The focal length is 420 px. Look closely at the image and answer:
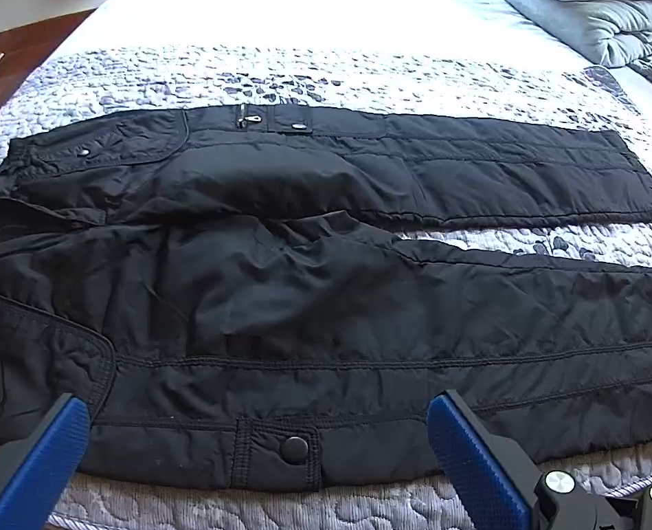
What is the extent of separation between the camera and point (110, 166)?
41.2cm

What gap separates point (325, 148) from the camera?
19.75 inches

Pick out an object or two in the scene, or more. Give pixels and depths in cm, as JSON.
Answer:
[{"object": "quilted bed cover", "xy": [259, 514], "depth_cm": 24.7}]

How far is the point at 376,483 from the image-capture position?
264 millimetres

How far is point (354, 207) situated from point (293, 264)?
0.110 m

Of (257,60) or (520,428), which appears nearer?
(520,428)

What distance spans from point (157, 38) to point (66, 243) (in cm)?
65.9

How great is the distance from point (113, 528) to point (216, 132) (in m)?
0.445

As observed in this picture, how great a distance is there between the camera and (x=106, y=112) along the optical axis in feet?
1.787

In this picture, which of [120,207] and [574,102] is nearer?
[120,207]

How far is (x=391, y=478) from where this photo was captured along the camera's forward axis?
0.866 ft

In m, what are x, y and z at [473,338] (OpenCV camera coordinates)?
(0.123, 0.059, 0.328)

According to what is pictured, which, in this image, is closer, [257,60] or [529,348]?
[529,348]

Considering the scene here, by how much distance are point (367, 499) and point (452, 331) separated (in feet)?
0.482

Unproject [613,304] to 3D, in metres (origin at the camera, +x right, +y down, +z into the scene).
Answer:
(0.300, 0.038, 0.359)

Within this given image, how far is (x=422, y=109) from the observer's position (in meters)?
0.629

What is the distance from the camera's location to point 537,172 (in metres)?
0.501

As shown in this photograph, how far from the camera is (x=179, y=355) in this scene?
0.287 metres
